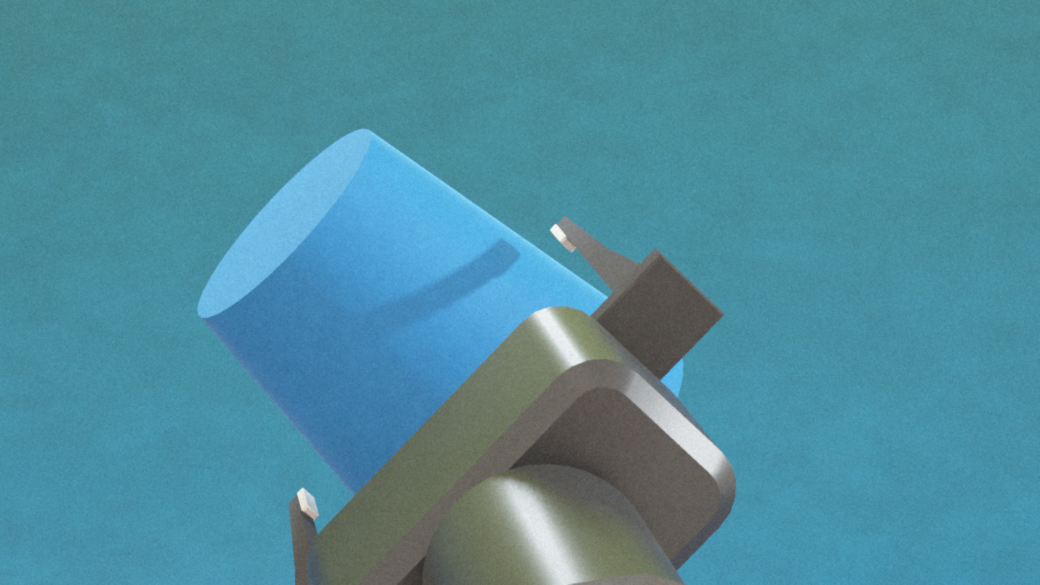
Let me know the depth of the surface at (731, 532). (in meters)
It's about 2.27 m away.

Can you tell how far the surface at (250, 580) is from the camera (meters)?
The camera is 2.22 m from the surface at (250, 580).

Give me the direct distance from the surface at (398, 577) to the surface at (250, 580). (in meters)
Roughly 1.76 m.

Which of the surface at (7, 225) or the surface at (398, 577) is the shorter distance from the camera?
Going with the surface at (398, 577).

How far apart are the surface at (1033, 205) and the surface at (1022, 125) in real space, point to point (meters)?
Estimated: 0.14 m.

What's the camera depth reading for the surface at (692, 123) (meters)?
Approximately 2.75 m.

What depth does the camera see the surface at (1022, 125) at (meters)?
It's 2.75 m away.

